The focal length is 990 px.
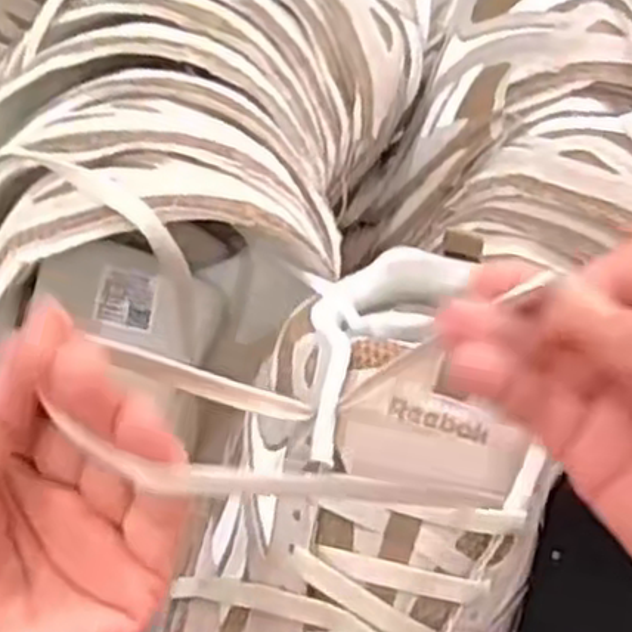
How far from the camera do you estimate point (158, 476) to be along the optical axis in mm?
260

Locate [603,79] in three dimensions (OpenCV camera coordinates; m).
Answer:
(0.148, -0.122, 0.505)

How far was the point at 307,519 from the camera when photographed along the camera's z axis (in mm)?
325

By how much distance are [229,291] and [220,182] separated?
71 mm

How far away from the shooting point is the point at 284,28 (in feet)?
1.693

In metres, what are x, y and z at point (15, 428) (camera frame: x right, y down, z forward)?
(-0.083, 0.032, 0.281)

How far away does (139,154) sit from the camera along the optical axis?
15.54 inches

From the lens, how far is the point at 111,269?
446 millimetres

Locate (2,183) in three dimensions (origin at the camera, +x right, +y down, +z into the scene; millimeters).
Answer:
(-119, -50, 387)

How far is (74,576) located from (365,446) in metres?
0.103

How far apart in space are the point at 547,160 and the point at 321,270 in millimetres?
143

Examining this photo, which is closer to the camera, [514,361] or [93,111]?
[514,361]

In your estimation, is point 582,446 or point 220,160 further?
point 220,160

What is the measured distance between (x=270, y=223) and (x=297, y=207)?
1.35 inches

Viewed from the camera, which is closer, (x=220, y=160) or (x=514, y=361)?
(x=514, y=361)

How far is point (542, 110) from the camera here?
1.645 ft

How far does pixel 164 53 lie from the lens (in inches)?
18.35

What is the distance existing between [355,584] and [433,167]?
0.279m

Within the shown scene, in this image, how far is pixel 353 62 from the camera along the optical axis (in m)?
0.526

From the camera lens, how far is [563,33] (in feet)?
1.668

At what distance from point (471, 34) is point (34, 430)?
35.3 centimetres
